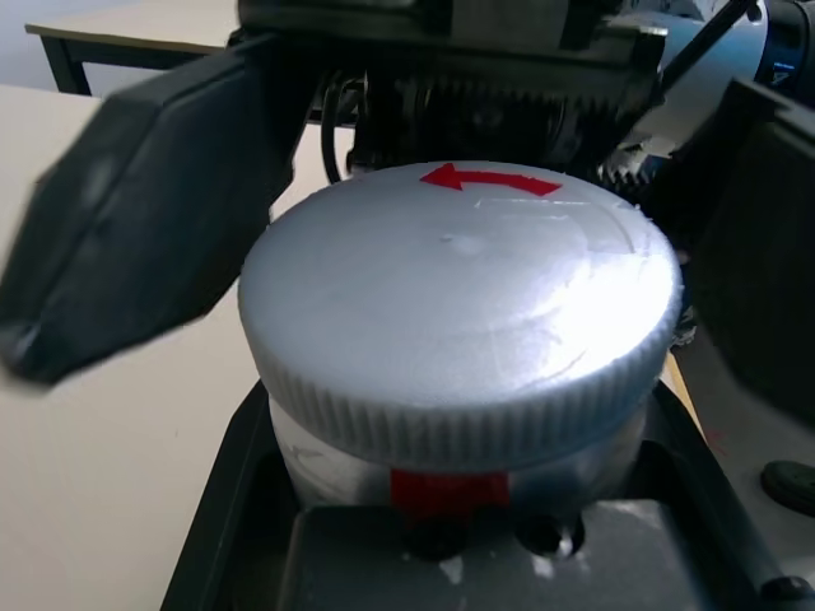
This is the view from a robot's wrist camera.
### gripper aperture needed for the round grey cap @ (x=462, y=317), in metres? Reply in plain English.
I'd estimate 0.056 m.

